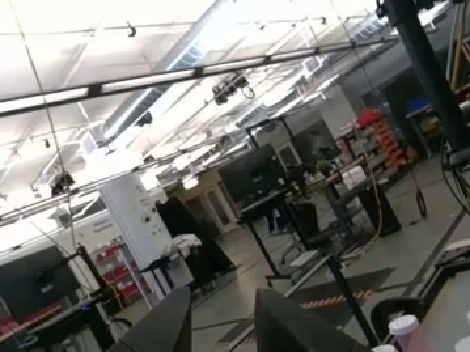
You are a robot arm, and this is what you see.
<question>As the camera sees it, are both 'the gripper isn't left of the small pink bottle at (405,326)' and 'the small pink bottle at (405,326) isn't right of the gripper' true?
a: no
b: yes</question>
<answer>a</answer>
<question>If the gripper shifted slightly left, as seen from its camera, would its distance to the small pink bottle at (405,326) become larger or smaller?
a: smaller
b: larger</question>
<answer>b</answer>
